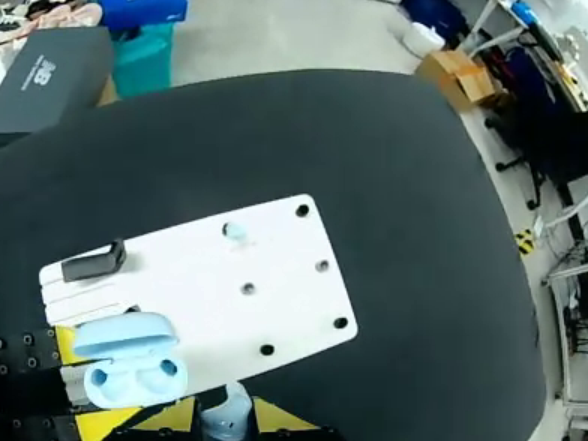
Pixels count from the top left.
Prompt: Distance of the point at <338, 242> from the lens? Use a full sentence.
Response: Looking through the camera, the point at <338, 242> is about 346 millimetres away.

Prompt: Work out which of the point at <429, 422> and the point at <18, 65> is closer to the camera. Use a full sentence.
Response: From the camera's viewpoint, the closer of the point at <429, 422> and the point at <18, 65> is the point at <429, 422>.

Prompt: Say how far the point at <18, 65> is from the point at <429, 422>. Use a full sentence.
Response: The distance from the point at <18, 65> to the point at <429, 422> is 978 millimetres.

Prompt: Can you tell me whether the point at <390, 135> or the point at <189, 279> is closer to the camera? Use a full sentence.
Response: Between the point at <189, 279> and the point at <390, 135>, the nearer to the camera turns out to be the point at <189, 279>.

Prompt: Camera distance of the point at <102, 194>? Use a full sentence.
Response: From the lens, the point at <102, 194> is about 291 millimetres away.

